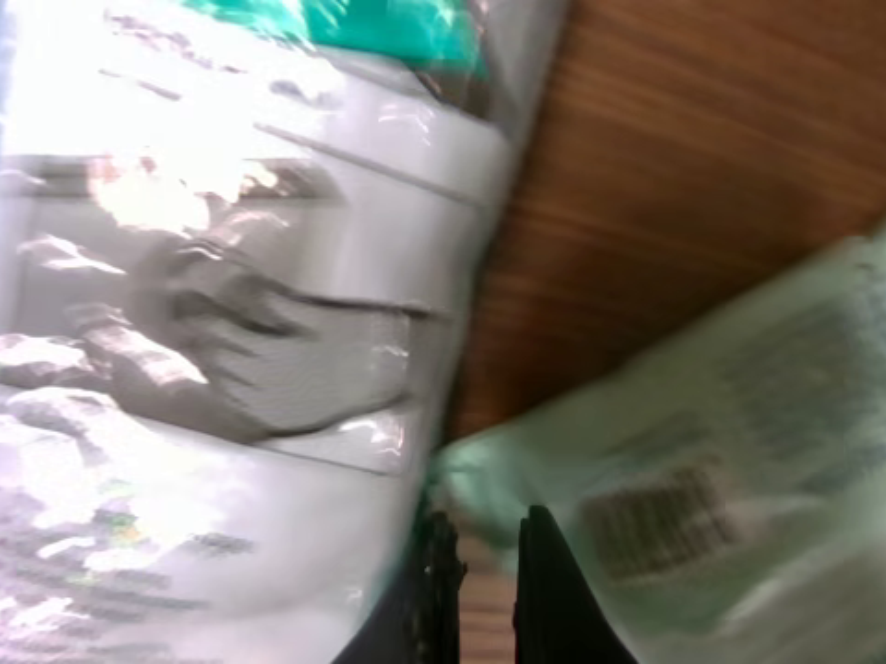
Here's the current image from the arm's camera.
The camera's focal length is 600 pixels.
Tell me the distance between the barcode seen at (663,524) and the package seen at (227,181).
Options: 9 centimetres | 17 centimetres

9 centimetres

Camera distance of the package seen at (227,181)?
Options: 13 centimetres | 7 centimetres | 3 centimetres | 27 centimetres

7 centimetres

